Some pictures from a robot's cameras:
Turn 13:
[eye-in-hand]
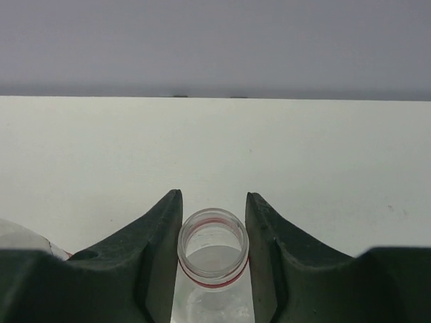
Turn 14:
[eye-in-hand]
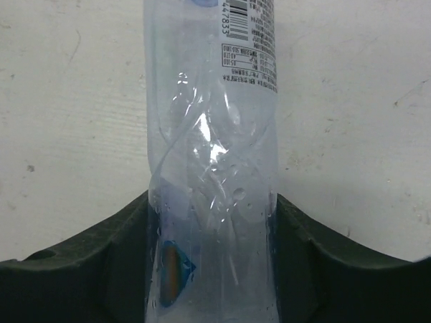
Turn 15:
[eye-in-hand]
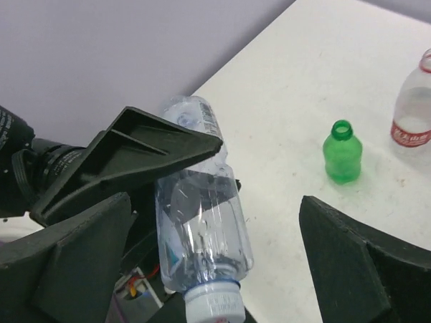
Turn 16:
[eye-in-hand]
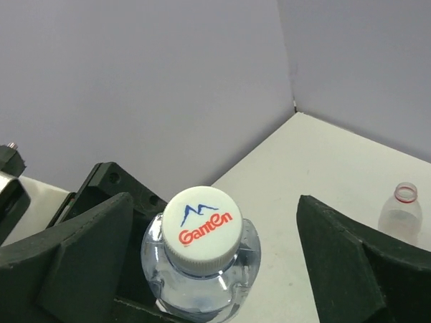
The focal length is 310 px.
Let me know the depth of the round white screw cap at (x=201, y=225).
about 120 millimetres
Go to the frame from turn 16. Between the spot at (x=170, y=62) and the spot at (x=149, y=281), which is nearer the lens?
the spot at (x=149, y=281)
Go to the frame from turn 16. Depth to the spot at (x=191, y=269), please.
about 119 millimetres
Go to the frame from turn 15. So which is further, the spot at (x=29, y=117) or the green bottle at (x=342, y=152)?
the spot at (x=29, y=117)
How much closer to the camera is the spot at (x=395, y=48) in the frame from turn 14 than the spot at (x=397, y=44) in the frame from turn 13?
219 millimetres
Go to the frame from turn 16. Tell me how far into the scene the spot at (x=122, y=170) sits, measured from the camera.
about 219 millimetres
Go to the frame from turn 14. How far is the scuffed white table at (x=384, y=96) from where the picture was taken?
about 153 millimetres
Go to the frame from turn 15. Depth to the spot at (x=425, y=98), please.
about 426 millimetres
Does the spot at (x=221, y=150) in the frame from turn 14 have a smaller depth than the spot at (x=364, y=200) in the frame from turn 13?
yes
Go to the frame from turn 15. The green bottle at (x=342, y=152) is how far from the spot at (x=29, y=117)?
about 586 millimetres
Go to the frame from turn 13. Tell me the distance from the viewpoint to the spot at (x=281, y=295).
about 67 millimetres
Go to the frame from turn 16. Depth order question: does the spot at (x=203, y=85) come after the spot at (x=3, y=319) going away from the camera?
yes
